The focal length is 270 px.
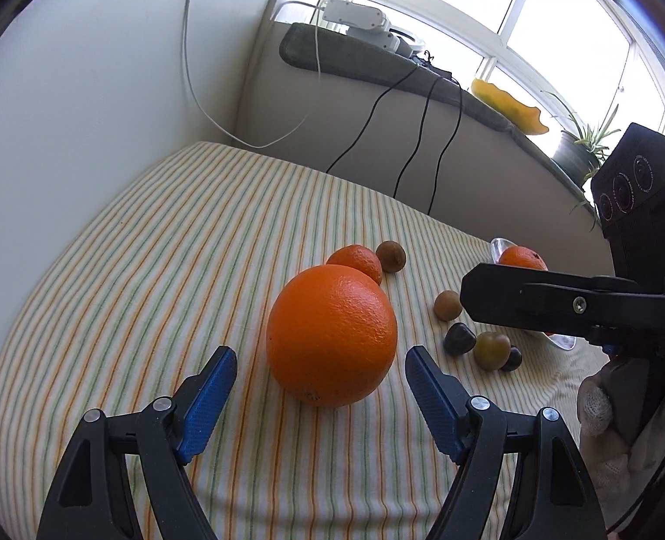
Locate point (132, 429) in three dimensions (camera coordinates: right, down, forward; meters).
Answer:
(-0.060, 0.048, 0.053)

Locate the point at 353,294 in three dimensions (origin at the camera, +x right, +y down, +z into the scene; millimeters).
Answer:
(9, 10, 111)

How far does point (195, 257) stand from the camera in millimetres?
168

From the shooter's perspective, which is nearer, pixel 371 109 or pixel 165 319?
pixel 165 319

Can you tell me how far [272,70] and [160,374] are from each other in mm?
456

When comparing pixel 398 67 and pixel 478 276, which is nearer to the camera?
pixel 478 276

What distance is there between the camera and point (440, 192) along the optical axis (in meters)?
0.490

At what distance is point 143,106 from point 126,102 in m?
0.026

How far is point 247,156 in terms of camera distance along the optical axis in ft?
0.944

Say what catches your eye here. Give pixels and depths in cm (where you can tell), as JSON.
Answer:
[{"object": "brown fruit", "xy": [391, 257], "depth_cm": 21.8}, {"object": "large orange", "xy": [332, 335], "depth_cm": 10.0}, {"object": "potted plant", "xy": [579, 150]}, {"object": "padded ledge", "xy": [370, 72], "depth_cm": 34.2}, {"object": "greenish fruit", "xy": [492, 350], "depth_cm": 17.9}, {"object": "striped cloth", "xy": [187, 233], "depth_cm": 17.9}]

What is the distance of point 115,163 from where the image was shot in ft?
0.520

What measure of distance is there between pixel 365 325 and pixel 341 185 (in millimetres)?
239

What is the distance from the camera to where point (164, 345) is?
0.391 ft

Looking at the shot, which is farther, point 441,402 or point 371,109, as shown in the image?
point 371,109

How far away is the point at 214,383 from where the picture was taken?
85 millimetres

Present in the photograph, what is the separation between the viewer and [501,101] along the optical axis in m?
0.368

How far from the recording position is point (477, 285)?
78mm

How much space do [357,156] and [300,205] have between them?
0.241 m
